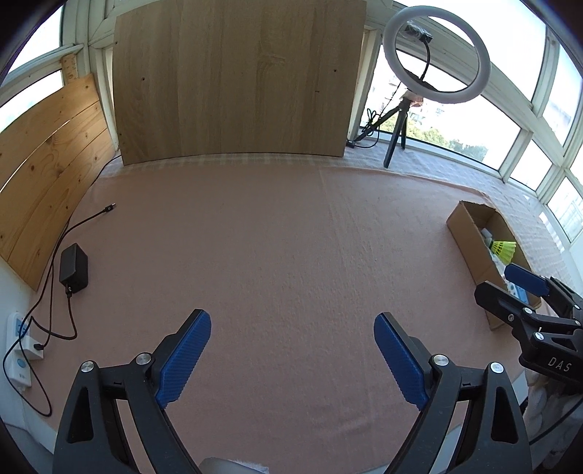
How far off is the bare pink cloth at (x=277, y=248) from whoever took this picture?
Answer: 12.2 inches.
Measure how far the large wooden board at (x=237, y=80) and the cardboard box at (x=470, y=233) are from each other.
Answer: 21.2 inches.
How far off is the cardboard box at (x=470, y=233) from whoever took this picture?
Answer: 12.7 inches.
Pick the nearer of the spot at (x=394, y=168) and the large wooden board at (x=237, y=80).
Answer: The large wooden board at (x=237, y=80).
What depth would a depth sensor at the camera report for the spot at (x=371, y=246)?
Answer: 13.1 inches.
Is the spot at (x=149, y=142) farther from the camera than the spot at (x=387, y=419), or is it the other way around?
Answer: The spot at (x=149, y=142).
